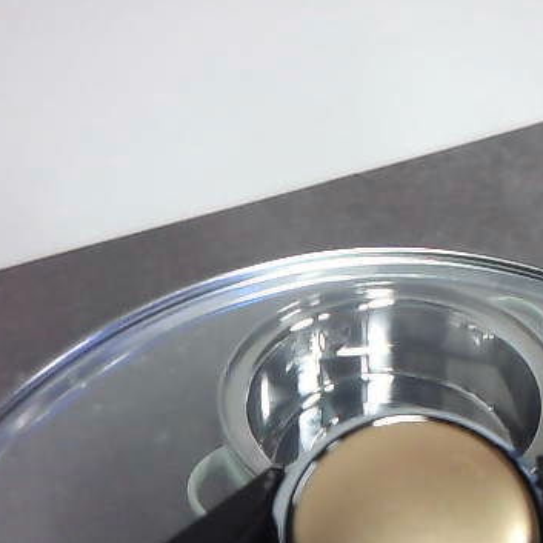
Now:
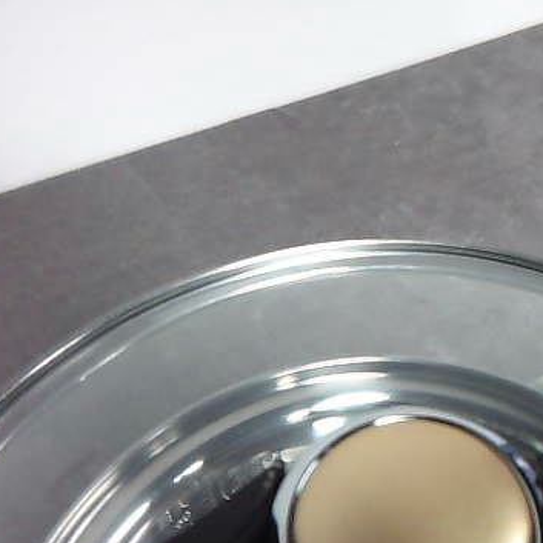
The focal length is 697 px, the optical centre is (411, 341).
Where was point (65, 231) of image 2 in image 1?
[220, 242]
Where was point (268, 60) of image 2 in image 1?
[354, 140]
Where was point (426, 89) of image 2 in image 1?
[464, 161]
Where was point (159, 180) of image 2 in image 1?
[278, 215]
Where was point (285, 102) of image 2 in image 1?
[364, 168]
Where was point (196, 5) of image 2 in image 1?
[309, 104]
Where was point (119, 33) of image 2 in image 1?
[261, 121]
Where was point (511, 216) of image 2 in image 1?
[513, 240]
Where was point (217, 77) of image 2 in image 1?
[320, 151]
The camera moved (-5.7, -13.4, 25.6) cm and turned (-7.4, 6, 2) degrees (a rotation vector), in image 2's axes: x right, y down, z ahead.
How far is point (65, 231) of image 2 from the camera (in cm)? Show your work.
Same point in image 1: (220, 242)
Lens distortion: small
With the camera's turn undone = (220, 242) rotated by (7.4, -6, -2) degrees = (127, 151)
Shift in y = 151 - 231 = -80 px
Pixels from centre = 151 - 341 = -190 px
Depth = (focal length * move down - pixels from centre * move ahead) / shift = (697 * (-13.4) - (-190) * 25.6) / (-80) = (-9339.8 - (-4864)) / (-80) = -4475.8 / (-80) = 55.9 cm
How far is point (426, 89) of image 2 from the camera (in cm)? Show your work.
Same point in image 1: (464, 161)
Lens distortion: small
With the camera's turn undone = (464, 161) rotated by (7.4, -6, -2) degrees = (383, 61)
Shift in x = 383 - 426 = -43 px
Pixels from centre = 383 - 411 = -28 px
Depth = (focal length * move right - pixels from centre * move ahead) / shift = (697 * (-5.7) - (-28) * 25.6) / (-43) = (-3972.9 - (-716.8)) / (-43) = -3256.1 / (-43) = 75.7 cm
